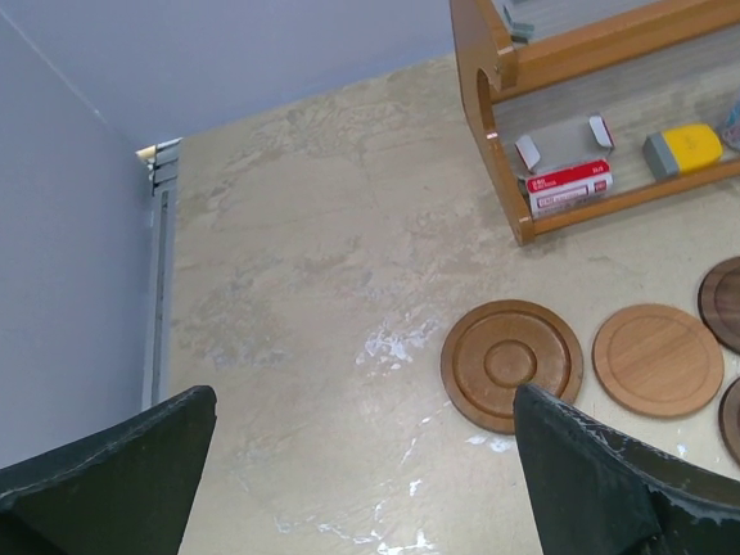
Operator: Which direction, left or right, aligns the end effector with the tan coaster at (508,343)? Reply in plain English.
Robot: That's right.
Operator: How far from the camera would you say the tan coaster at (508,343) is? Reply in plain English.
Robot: Its depth is about 0.402 m.
